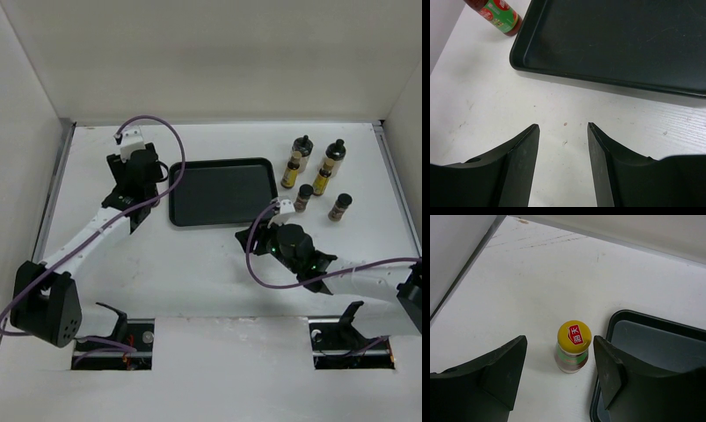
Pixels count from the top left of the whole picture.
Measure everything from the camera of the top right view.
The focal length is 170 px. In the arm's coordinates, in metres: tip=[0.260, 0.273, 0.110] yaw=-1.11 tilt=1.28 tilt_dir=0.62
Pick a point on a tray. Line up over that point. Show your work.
Tray: at (624, 38)
Going straight down, the gripper lands at: (597, 141)
Offset right in the image: about 0.054 m
Offset up in the image: about 0.142 m
Image right, in the arm's axes = (cos(yaw), sin(yaw)) = (cos(-1.11), sin(-1.11)) = (0.445, -0.896)
Image up, in the arm's axes = (-sin(yaw), cos(yaw)) = (0.896, 0.445)
Move = offset right * image right + offset up * image up = 0.054 * (0.445, -0.896) + 0.142 * (0.896, 0.445) = (0.151, 0.015) m
New position = tip + move = (0.260, 0.273) + (0.151, 0.015) = (0.411, 0.288) m
Distance to move = sqrt(0.151^2 + 0.015^2) = 0.152 m
Lined up before the move (within 0.02 m)? 0.152 >= 0.02, so no
